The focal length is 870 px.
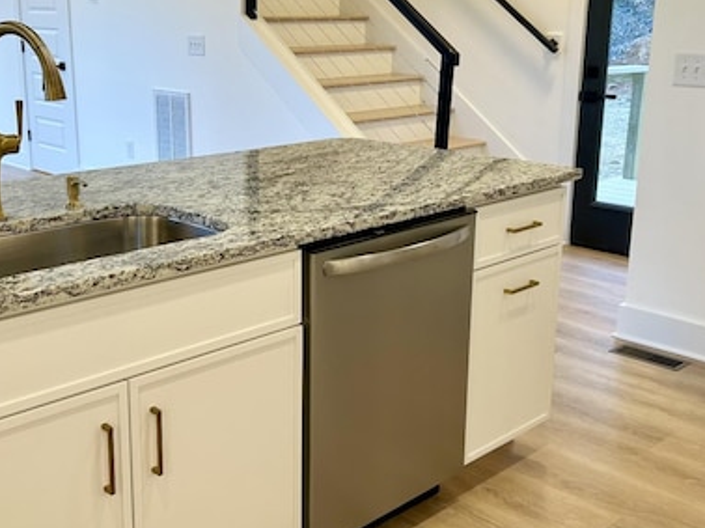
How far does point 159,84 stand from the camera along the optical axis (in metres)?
5.57

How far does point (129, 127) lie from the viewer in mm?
5920

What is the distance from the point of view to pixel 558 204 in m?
2.55

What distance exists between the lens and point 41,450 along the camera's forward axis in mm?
1481

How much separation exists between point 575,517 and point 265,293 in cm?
121

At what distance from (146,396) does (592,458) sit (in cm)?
167

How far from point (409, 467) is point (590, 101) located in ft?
10.6

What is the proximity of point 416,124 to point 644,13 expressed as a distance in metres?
1.35

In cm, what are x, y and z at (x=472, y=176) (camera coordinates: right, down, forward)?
(33, -24, 242)

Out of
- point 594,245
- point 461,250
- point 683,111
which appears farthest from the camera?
point 594,245

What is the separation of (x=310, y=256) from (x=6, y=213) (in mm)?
709

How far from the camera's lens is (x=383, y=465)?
2.19m

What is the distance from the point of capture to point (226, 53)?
197 inches

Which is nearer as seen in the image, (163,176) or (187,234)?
(187,234)

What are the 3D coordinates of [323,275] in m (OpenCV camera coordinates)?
(-0.06, 0.02, 1.88)

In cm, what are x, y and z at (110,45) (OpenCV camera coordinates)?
(-168, -152, 590)

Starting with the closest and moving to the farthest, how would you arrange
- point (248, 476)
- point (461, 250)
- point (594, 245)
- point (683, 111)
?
point (248, 476) < point (461, 250) < point (683, 111) < point (594, 245)

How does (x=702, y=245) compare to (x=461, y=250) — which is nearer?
(x=461, y=250)

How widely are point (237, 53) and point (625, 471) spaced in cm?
324

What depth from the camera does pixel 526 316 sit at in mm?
2548

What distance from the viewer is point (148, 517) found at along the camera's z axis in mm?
1677

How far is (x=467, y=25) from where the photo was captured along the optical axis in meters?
5.27

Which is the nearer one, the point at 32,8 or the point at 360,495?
the point at 360,495
